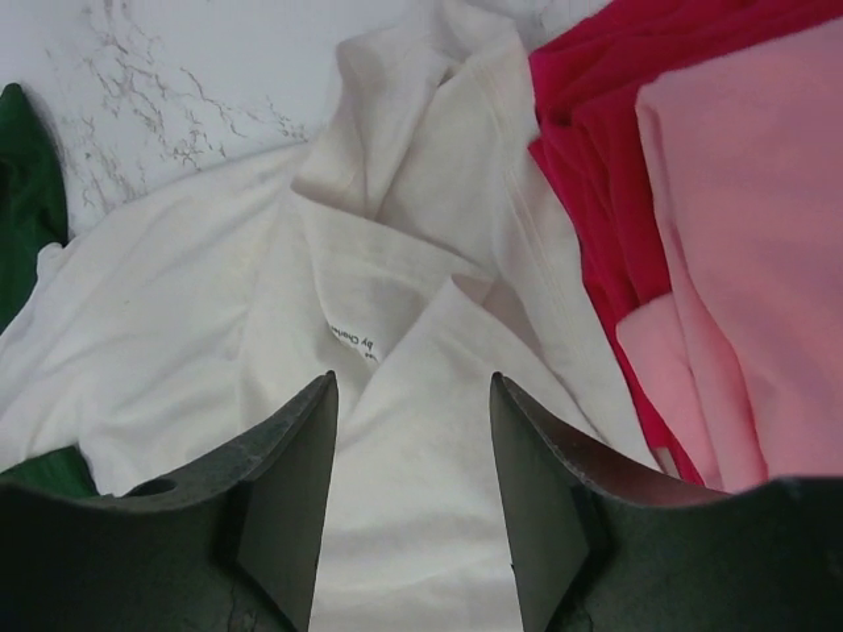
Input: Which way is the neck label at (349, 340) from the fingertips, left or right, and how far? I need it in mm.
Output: left 37 mm
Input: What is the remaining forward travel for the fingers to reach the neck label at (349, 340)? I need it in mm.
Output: about 100 mm
